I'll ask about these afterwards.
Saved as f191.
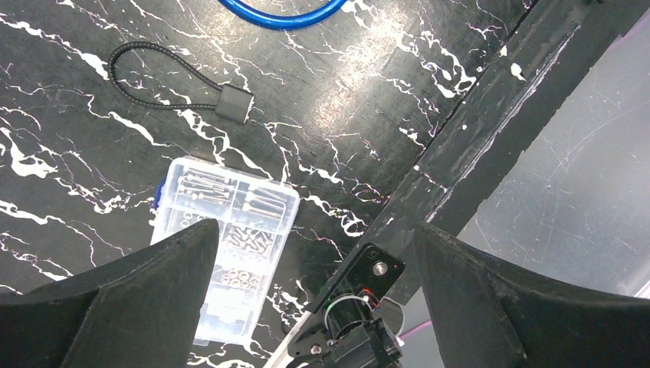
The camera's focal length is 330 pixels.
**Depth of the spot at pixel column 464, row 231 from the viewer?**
about 459 mm

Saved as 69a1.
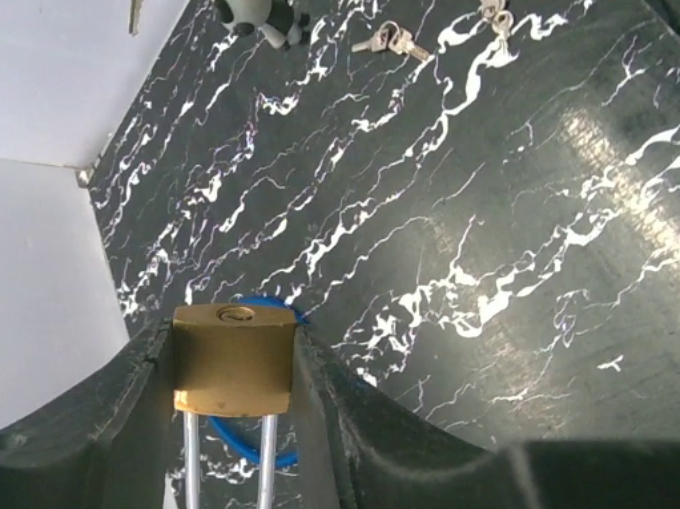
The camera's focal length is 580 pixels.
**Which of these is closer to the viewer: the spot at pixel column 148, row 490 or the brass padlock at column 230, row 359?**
the spot at pixel column 148, row 490

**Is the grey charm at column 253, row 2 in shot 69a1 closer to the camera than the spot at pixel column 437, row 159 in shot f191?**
yes

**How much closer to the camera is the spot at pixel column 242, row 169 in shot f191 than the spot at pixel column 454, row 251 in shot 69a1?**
86 mm

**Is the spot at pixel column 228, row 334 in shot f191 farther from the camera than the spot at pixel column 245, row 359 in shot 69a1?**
yes

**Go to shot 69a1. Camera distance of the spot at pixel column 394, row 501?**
about 53 mm

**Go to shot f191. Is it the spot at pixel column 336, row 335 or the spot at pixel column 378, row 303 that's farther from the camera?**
the spot at pixel column 378, row 303

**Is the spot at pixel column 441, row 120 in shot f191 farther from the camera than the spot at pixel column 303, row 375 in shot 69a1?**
yes

